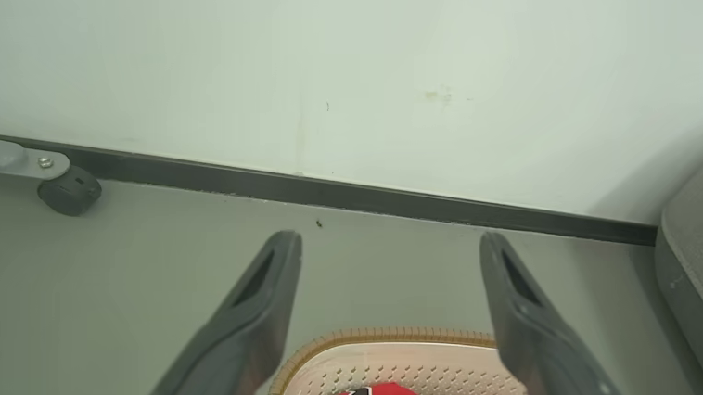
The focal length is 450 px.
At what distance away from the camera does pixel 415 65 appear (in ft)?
1.684

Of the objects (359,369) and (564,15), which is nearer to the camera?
(359,369)

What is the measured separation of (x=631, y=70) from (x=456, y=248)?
0.319 metres

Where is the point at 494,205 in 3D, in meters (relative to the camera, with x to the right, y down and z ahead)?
(0.219, 0.012, 0.663)

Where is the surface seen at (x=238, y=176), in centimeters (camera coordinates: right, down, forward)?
(-14.9, -2.7, 62.3)

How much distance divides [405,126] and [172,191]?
0.329 m

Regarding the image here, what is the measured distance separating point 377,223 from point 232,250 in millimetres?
207

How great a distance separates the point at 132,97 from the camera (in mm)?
546

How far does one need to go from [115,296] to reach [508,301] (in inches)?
20.75

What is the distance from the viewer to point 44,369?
0.448m

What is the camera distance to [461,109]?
0.551 metres

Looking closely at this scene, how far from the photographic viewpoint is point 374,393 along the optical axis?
0.395 metres

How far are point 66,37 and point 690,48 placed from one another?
0.687m

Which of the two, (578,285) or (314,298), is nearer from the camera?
(314,298)

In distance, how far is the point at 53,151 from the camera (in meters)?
0.592

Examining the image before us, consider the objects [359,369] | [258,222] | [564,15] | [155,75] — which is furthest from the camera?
[258,222]

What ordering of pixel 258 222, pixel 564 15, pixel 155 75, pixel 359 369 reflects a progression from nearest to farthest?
pixel 359 369 → pixel 564 15 → pixel 155 75 → pixel 258 222

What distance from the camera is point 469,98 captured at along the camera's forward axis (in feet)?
1.772

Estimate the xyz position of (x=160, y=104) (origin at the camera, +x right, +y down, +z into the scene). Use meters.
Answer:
(-0.222, -0.109, 0.551)

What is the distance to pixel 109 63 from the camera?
0.516 metres

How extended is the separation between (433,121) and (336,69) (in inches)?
5.45

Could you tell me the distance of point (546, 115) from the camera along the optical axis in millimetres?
554

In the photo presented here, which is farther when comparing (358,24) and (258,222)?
(258,222)
